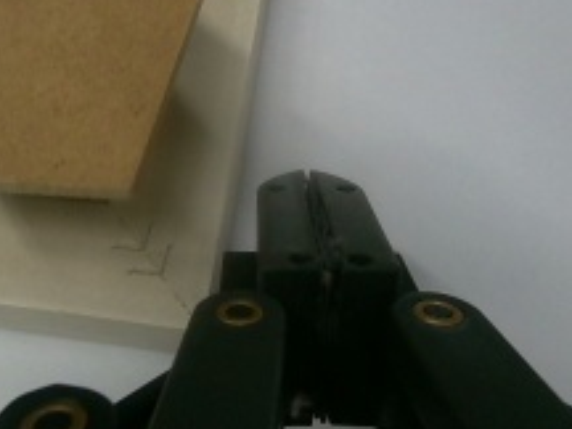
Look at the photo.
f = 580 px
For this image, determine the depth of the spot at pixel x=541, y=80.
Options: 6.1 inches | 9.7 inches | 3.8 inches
6.1 inches
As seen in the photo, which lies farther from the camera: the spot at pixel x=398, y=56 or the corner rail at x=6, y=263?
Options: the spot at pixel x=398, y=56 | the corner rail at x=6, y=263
the spot at pixel x=398, y=56
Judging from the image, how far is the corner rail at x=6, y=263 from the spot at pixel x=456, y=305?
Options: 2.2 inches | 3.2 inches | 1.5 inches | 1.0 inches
3.2 inches
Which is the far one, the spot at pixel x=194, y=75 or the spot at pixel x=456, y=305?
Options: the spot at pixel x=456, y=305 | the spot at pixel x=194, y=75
the spot at pixel x=194, y=75
